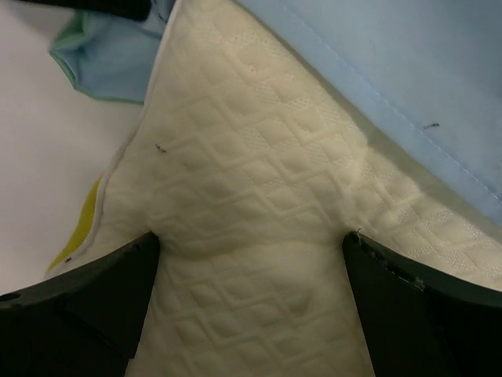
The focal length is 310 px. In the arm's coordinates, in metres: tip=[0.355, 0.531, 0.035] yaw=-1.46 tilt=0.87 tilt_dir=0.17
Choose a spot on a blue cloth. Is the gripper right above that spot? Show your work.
Blue cloth: pixel (103, 59)
Where the gripper would land: (250, 239)
Error right in the picture: about -0.089 m
Error up in the picture: about 0.103 m
Picture right, in the arm's axes = (cos(yaw), sin(yaw)) = (cos(-1.46), sin(-1.46)) = (0.111, -0.994)
Picture up, in the arm's axes = (-sin(yaw), cos(yaw)) = (0.994, 0.111)
Move = error right * picture right + error up * picture up = -0.089 * (0.111, -0.994) + 0.103 * (0.994, 0.111) = (0.093, 0.100) m
Goal = tip + move = (0.355, 0.531) + (0.093, 0.100) = (0.448, 0.631) m
Length of the move = sqrt(0.093^2 + 0.100^2) = 0.137 m
Lined up (within 0.02 m)? 0.137 >= 0.02, so no
